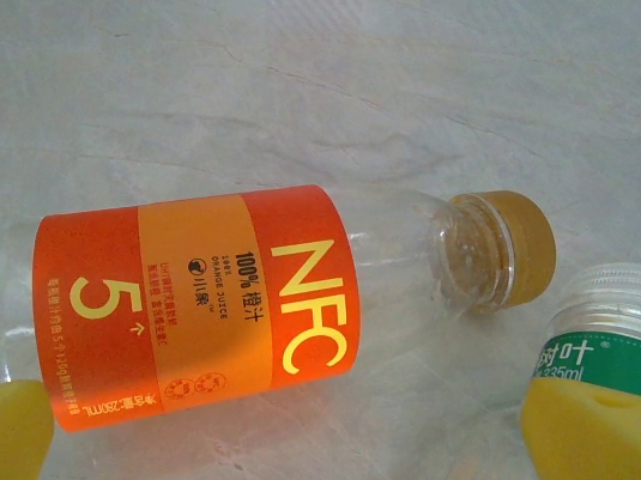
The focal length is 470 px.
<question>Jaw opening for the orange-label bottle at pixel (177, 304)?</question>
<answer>~5.3 cm</answer>
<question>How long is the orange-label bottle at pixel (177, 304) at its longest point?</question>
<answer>~7.5 cm</answer>
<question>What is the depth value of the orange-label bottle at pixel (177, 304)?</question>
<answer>~10.9 cm</answer>
